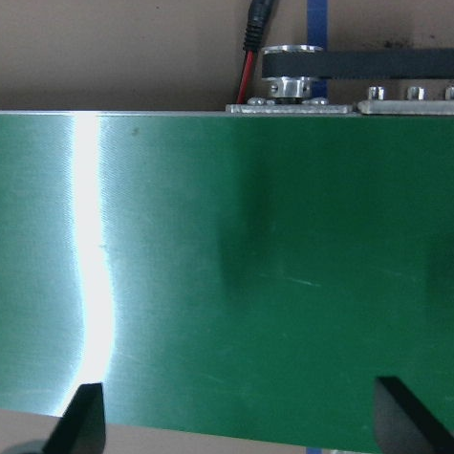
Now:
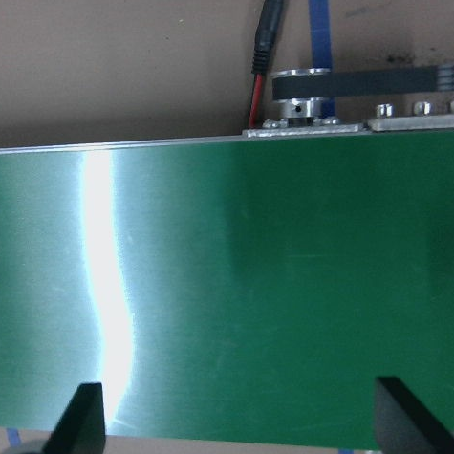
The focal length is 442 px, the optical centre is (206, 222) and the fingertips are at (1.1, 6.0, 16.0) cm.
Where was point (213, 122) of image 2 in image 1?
[200, 99]
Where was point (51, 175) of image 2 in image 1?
[41, 141]
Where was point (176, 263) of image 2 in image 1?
[163, 250]
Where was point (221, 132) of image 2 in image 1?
[207, 108]
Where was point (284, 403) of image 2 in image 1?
[273, 401]
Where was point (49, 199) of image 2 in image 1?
[38, 168]
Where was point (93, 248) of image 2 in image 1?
[81, 226]
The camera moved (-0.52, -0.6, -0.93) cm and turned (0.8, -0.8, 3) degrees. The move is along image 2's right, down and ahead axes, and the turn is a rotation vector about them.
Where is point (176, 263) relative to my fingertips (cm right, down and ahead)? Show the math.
In image 1: (163, 250)
Lens distortion: small
Corrected for the turn = (163, 250) rotated by (-0.8, 0.8, -3) degrees = (171, 258)
Shift in x = 171 - 176 = -5 px, too small to triangulate
Depth by eye ~ 20.5 cm
Right of the camera = (x - centre x) * depth / focal length = (176 - 206) * 20.5 / 442 = -1.4 cm
Down from the camera = (y - centre y) * depth / focal length = (263 - 222) * 20.5 / 442 = 1.9 cm
Offset = (right, down, depth) - fingertips = (-1.4, 1.9, 20.5) - (1.1, 6.0, 16.0) = (-2.5, -4.1, 4.5) cm
Would the fingertips close on that exact spot? no
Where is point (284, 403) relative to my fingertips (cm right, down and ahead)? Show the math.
In image 1: (273, 401)
Lens distortion: small
Corrected for the turn = (273, 401) rotated by (-0.8, 0.8, -3) degrees = (289, 405)
Shift in x = 289 - 284 = 5 px, too small to triangulate
Depth by eye ~ 21.1 cm
Right of the camera = (x - centre x) * depth / focal length = (284 - 206) * 21.1 / 442 = 3.7 cm
Down from the camera = (y - centre y) * depth / focal length = (403 - 222) * 21.1 / 442 = 8.6 cm
Offset = (right, down, depth) - fingertips = (3.7, 8.6, 21.1) - (1.1, 6.0, 16.0) = (2.6, 2.6, 5.1) cm
Would the fingertips close on that exact spot? no
